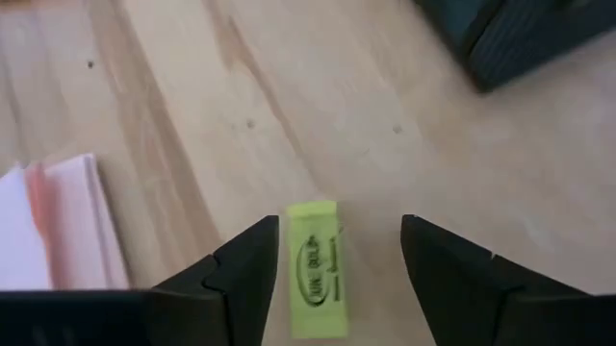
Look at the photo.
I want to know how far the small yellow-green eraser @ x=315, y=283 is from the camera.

11.6 centimetres.

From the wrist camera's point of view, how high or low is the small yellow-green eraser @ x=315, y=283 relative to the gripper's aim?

Down by 2.3 centimetres.

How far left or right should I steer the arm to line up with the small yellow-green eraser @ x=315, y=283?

Left by 0.8 centimetres.

